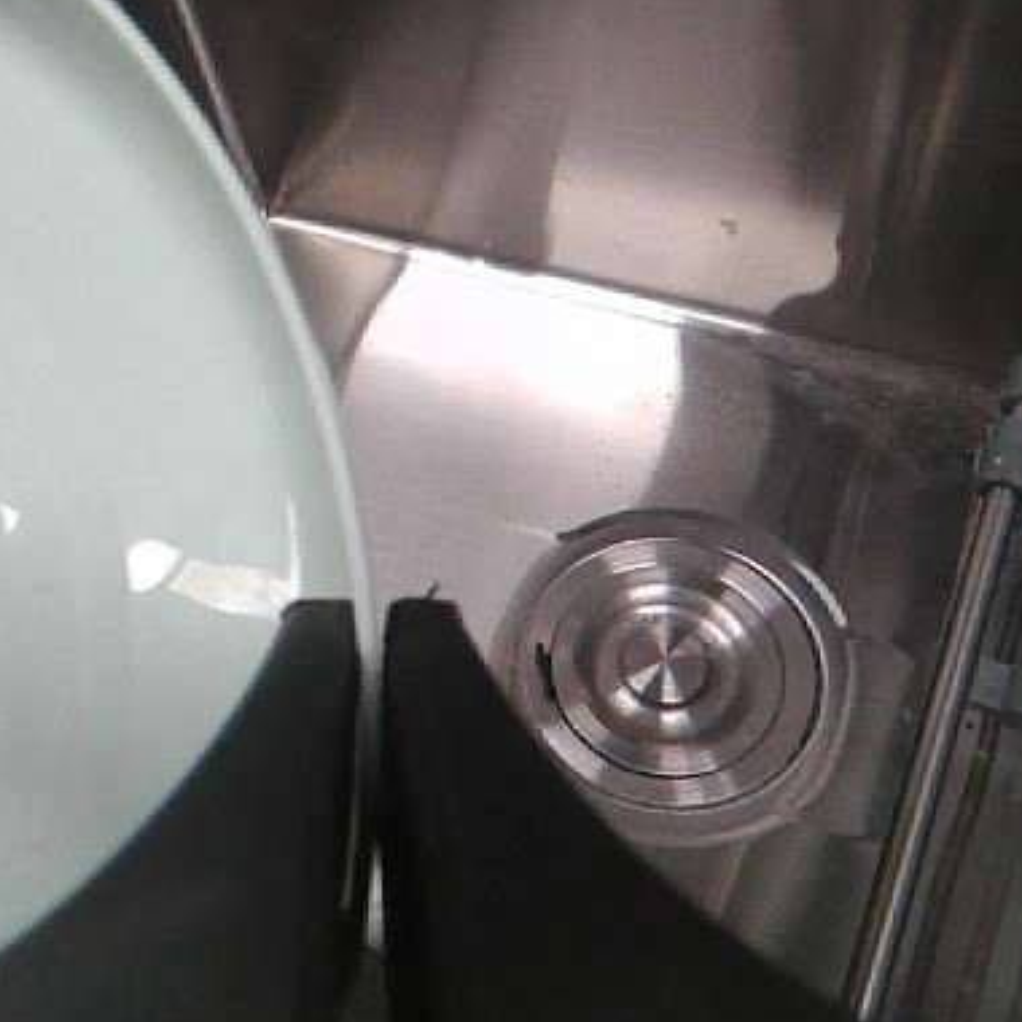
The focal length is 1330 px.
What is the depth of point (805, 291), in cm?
57.4
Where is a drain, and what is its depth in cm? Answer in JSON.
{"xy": [673, 646], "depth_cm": 51.7}
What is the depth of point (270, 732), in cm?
9.1
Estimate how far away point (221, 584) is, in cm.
15.7
